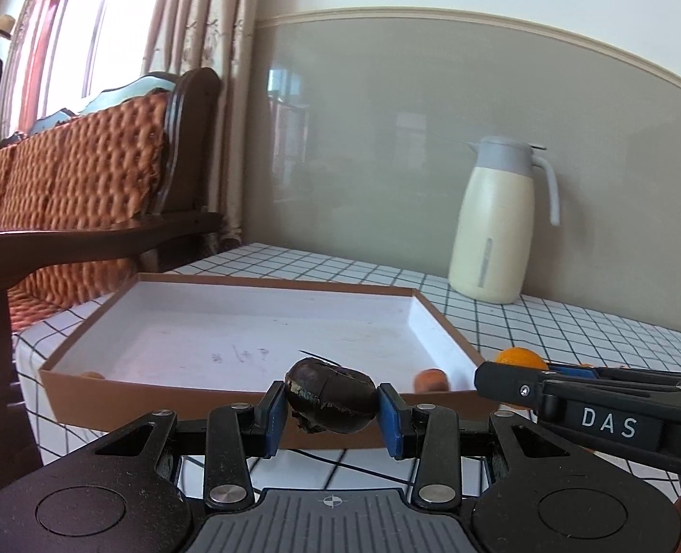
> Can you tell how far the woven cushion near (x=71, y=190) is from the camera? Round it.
28 in
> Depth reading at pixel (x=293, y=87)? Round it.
28 in
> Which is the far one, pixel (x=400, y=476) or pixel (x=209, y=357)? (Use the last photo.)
Pixel (x=209, y=357)
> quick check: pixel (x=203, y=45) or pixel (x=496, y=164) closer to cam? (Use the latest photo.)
Pixel (x=496, y=164)
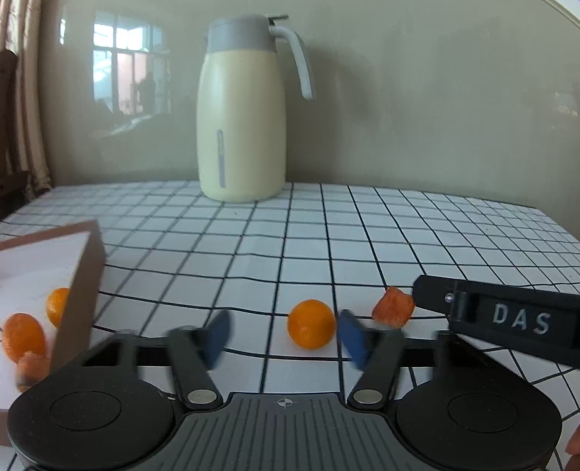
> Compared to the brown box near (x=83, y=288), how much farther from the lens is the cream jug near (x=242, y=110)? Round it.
7 in
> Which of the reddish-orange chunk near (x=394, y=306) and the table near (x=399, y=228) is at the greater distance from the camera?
The table
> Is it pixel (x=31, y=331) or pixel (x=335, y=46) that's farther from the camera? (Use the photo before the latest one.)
Pixel (x=335, y=46)
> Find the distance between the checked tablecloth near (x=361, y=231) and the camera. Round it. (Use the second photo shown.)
13 in
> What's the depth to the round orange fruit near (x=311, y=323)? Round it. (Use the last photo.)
7 in
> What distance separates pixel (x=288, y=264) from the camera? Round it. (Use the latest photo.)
10 in
